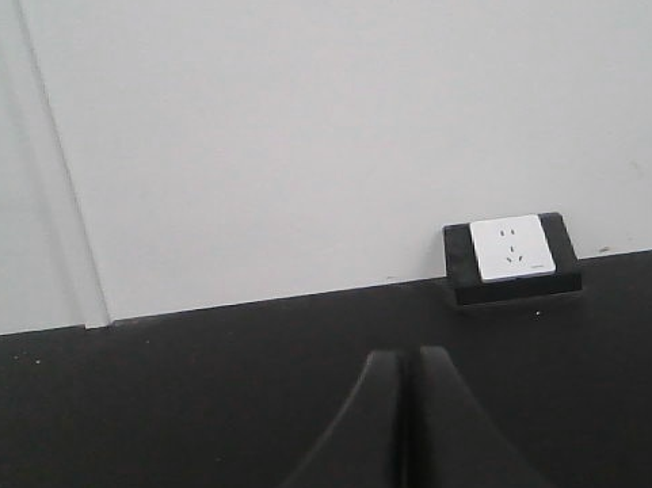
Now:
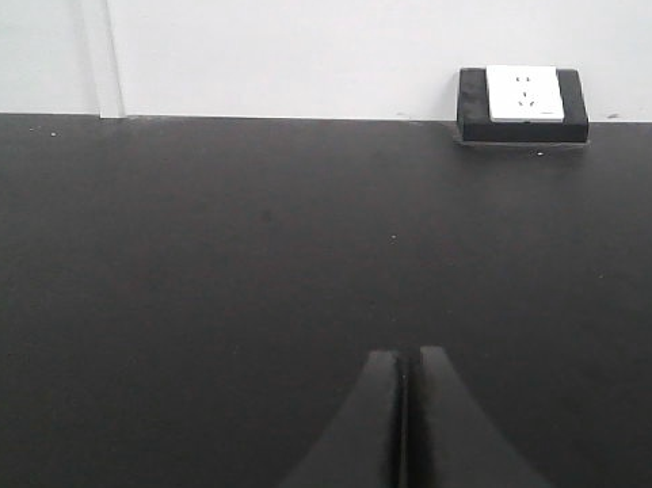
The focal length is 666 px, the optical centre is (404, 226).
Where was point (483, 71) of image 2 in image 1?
[466, 228]
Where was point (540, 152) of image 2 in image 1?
[537, 311]
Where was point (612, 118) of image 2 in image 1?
[602, 252]
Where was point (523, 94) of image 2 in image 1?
[511, 249]
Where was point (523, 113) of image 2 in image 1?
[514, 270]
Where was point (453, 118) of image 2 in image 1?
[443, 275]
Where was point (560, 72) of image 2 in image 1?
[543, 217]
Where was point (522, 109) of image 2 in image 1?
[512, 265]
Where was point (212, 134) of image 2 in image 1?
[200, 336]
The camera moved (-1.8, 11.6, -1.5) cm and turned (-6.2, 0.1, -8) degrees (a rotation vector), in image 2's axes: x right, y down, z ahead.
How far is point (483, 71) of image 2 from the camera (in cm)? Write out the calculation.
In image 1: (466, 228)
Lens distortion: small
Corrected for the turn = (466, 228) rotated by (6.2, -0.1, 8) degrees = (469, 165)
Shift in y = 165 − 71 = 94 px
Pixels from centre = 165 − 226 = -61 px
Depth = (focal length × move down − pixels from centre × move ahead) / shift = (666 × 11.6 − (-61) × (-1.5)) / 94 = (7725.6 − 91.5) / 94 = 7634.1 / 94 = 81.2 cm
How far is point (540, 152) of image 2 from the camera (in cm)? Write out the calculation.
In image 1: (537, 311)
Lens distortion: small
Corrected for the turn = (537, 311) rotated by (6.2, -0.1, 8) degrees = (527, 256)
Shift in y = 256 − 152 = 104 px
Pixels from centre = 256 − 226 = 30 px
Depth = (focal length × move down − pixels from centre × move ahead) / shift = (666 × 11.6 − 30 × (-1.5)) / 104 = (7725.6 − (-45)) / 104 = 7770.6 / 104 = 74.7 cm
